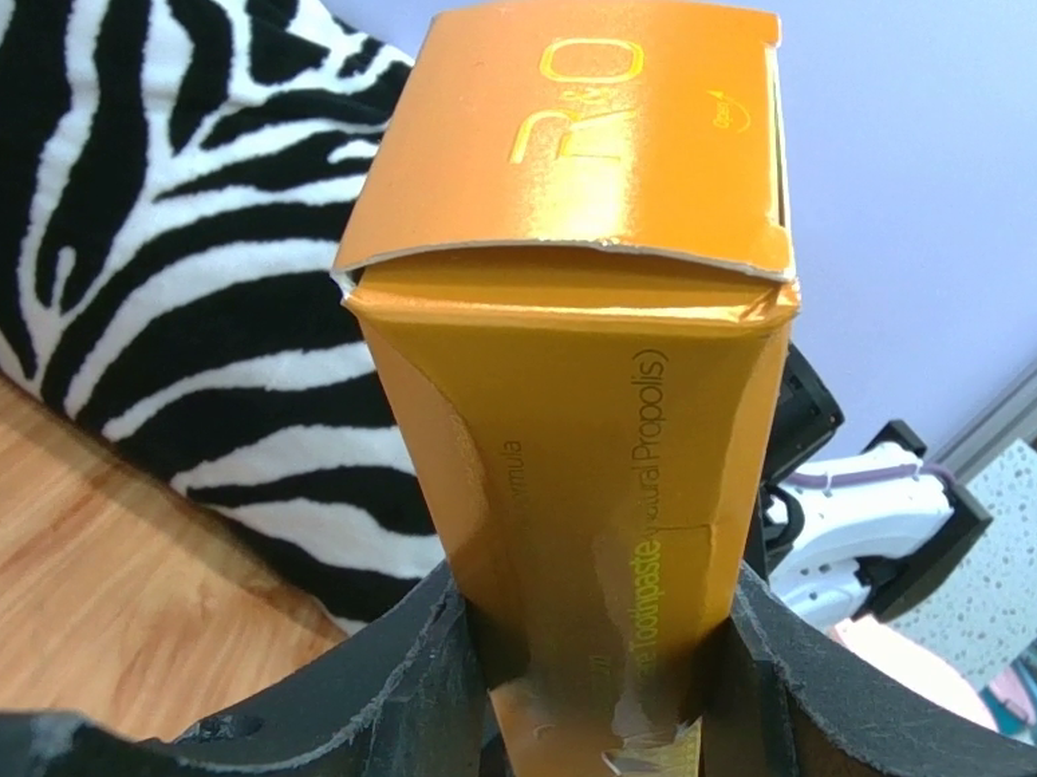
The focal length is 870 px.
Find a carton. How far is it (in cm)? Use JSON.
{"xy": [592, 351], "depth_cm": 7.1}
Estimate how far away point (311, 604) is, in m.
0.651
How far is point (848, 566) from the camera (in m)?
0.559
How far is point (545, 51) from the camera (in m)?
0.082
